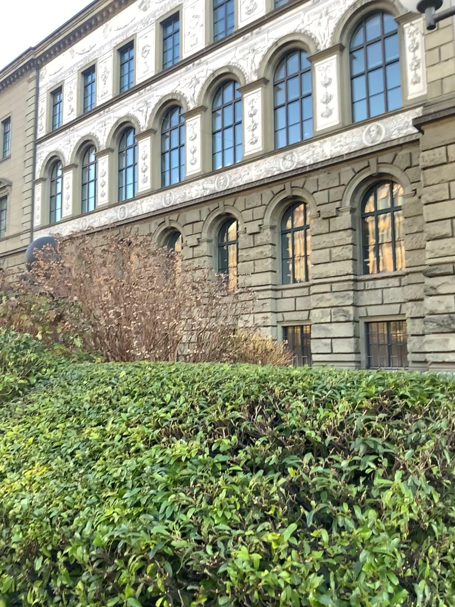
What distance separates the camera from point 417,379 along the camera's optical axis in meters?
3.11

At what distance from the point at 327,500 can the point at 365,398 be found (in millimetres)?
947

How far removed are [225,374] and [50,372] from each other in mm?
1935

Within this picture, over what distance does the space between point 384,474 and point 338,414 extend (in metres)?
0.56

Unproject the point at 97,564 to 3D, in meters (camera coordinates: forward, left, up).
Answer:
(2.52, 0.65, -1.34)

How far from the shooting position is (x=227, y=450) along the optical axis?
2.83 m

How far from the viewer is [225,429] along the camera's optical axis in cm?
306

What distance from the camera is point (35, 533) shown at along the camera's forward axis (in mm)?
2822

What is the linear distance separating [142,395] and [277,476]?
67.1 inches

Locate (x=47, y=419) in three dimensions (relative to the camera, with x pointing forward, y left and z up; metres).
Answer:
(3.91, 1.39, -0.95)

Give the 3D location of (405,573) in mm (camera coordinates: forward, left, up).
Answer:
(1890, -671, -1039)

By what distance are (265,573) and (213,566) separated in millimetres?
261

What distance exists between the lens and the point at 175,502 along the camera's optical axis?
2496mm

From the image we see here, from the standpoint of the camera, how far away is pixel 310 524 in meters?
2.08

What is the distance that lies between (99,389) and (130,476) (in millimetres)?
1377

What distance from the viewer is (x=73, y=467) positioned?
320 centimetres

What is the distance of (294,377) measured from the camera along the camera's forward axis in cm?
370

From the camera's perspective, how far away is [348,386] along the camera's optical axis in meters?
3.24
